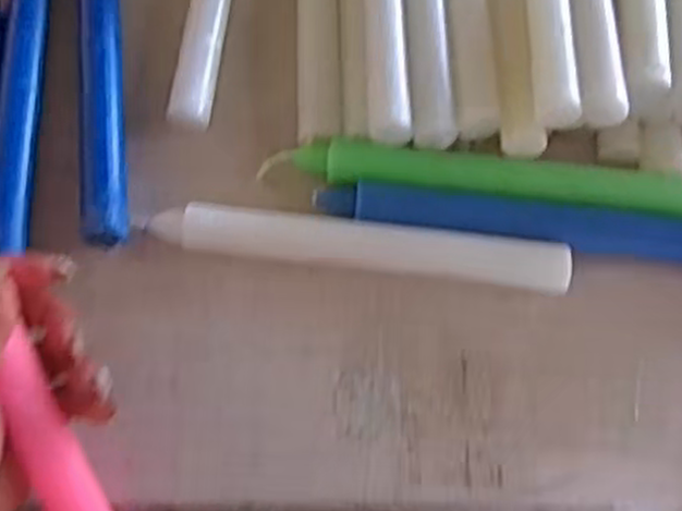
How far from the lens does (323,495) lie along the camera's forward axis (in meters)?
0.39

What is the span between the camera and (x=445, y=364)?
15.78 inches

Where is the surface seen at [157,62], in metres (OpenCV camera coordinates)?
(-0.099, -0.104, 0.442)

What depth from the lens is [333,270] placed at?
16.15 inches

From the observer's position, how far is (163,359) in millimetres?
395

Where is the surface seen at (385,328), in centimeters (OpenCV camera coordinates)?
(2.1, 3.6, 40.5)

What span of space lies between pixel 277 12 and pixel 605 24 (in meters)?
0.18

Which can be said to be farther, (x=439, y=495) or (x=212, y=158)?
(x=212, y=158)

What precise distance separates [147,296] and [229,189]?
6.9cm

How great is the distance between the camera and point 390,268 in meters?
0.41

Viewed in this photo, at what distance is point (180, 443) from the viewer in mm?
385

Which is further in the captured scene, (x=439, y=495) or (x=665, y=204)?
(x=665, y=204)

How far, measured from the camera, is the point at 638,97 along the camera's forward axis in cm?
40.8

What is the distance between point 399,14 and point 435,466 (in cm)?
23.1

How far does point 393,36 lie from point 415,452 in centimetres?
21.0

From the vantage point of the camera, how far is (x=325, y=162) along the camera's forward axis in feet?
1.37

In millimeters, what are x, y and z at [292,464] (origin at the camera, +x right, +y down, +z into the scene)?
(-23, 97, 387)

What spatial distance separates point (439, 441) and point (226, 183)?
6.58 inches

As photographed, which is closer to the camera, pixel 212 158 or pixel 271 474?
pixel 271 474

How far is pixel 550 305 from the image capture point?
41.2 centimetres

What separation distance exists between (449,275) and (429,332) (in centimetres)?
3.1
